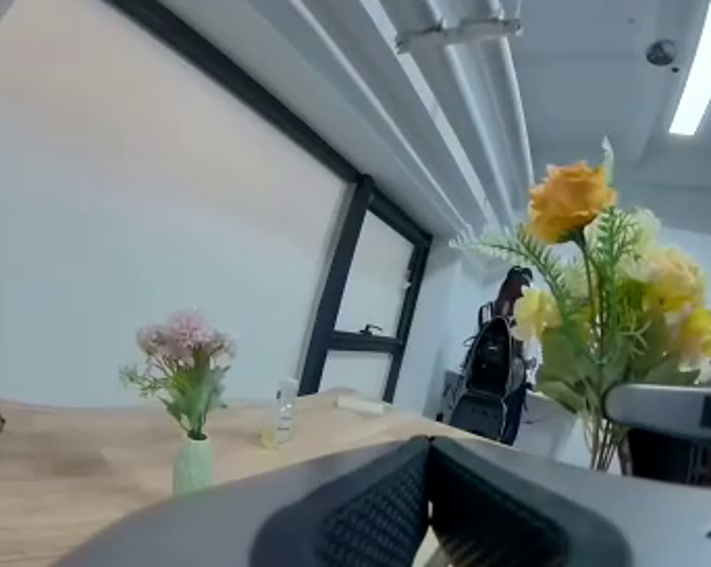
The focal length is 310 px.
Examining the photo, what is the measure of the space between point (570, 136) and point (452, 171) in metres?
2.13

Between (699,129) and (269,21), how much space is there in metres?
3.54

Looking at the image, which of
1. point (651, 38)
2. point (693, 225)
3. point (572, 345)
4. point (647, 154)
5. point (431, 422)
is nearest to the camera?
point (572, 345)

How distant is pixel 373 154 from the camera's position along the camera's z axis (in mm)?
1406

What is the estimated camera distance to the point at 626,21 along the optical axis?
49.36 inches

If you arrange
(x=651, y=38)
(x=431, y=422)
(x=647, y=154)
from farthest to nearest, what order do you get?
(x=647, y=154), (x=651, y=38), (x=431, y=422)

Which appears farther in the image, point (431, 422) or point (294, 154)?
point (294, 154)

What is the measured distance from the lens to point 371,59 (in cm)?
108.4

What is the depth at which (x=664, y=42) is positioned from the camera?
101.3cm

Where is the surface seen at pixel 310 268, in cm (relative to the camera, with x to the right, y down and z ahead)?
(-22.2, -7.1, 157.0)

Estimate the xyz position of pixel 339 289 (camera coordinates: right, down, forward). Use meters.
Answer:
(-0.082, 0.032, 1.641)

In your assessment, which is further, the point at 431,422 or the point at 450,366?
the point at 450,366

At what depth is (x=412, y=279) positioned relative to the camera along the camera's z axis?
2329 millimetres

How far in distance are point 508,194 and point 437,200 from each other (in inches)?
20.18

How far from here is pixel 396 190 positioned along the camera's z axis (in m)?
1.72

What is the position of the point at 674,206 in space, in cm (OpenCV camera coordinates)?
(331.0, -83.8, 220.8)

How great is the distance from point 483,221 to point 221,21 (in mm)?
2070

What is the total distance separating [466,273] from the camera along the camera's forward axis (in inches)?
97.06

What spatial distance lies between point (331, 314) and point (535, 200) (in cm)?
151.0

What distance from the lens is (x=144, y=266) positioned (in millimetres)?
973

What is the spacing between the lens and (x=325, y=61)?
945 millimetres

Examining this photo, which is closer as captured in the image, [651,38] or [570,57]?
[651,38]

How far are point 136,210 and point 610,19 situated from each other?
9.539 feet
